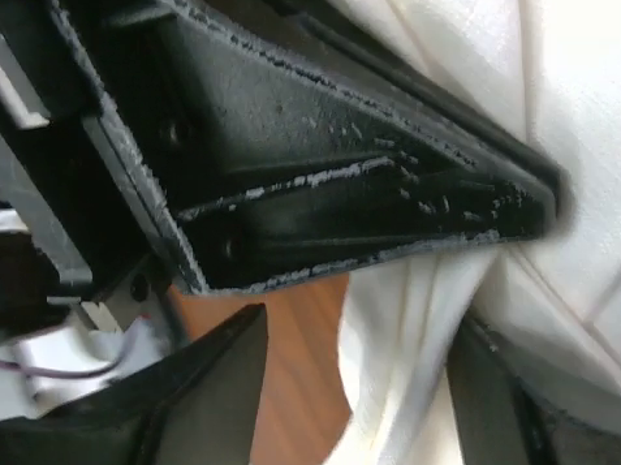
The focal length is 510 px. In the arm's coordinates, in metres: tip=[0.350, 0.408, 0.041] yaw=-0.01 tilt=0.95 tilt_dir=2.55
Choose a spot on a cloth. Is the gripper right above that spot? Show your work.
Cloth: pixel (607, 43)
Going straight down, the gripper lands at: (362, 308)
Gap right in the picture ~ 0.052 m
Gap up in the picture ~ 0.074 m
Picture right, in the arm's axes = (cos(yaw), sin(yaw)) = (cos(-0.01), sin(-0.01)) = (1.000, -0.010)
Picture up, in the arm's axes = (-sin(yaw), cos(yaw)) = (0.010, 1.000)
Move = gap right * picture right + gap up * picture up = 0.052 * (1.000, -0.010) + 0.074 * (0.010, 1.000) = (0.053, 0.073) m
Target = tip + move = (0.350, 0.408) + (0.053, 0.073) = (0.403, 0.481) m
Distance to move = sqrt(0.053**2 + 0.073**2) = 0.090 m
Lined up (within 0.02 m)? 0.090 >= 0.02, so no
